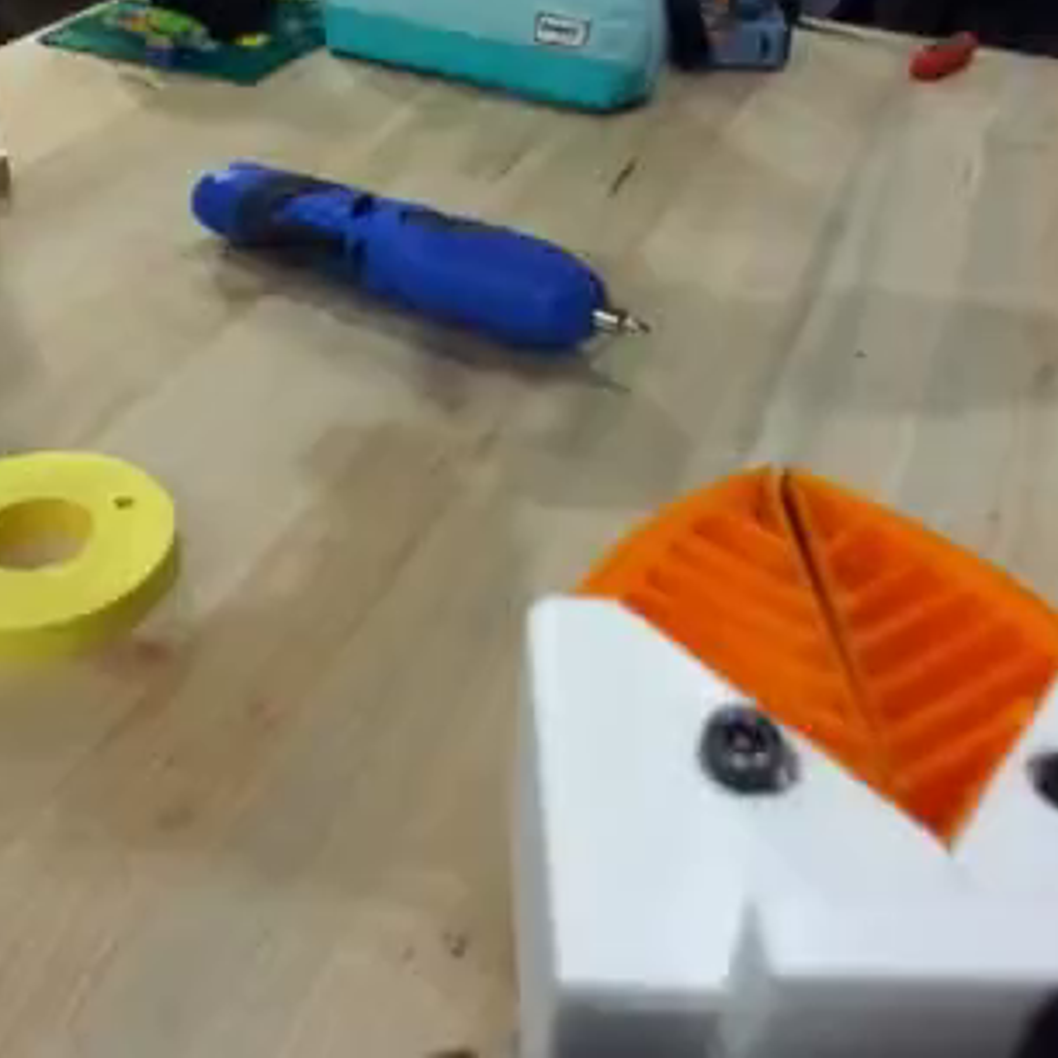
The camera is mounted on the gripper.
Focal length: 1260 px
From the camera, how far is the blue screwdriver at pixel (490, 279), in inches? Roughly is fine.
around 20 inches
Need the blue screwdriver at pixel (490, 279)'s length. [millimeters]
around 216 millimeters
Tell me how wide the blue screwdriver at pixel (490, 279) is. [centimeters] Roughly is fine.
around 4 centimeters
